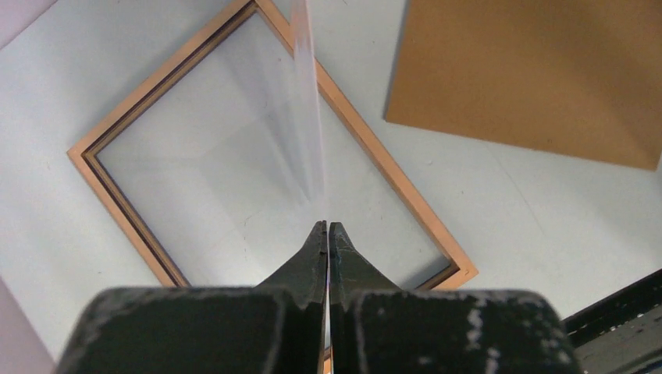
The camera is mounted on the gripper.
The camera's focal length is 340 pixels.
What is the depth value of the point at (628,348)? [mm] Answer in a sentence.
The point at (628,348) has a depth from the camera of 390 millimetres.
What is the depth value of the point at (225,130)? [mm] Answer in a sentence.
The point at (225,130) has a depth from the camera of 435 millimetres.
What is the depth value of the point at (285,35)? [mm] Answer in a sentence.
The point at (285,35) has a depth from the camera of 401 millimetres.
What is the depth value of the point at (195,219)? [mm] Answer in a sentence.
The point at (195,219) has a depth from the camera of 448 millimetres.
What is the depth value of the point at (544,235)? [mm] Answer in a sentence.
The point at (544,235) has a depth from the camera of 395 millimetres.
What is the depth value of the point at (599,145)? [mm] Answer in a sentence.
The point at (599,145) has a depth from the camera of 377 millimetres.
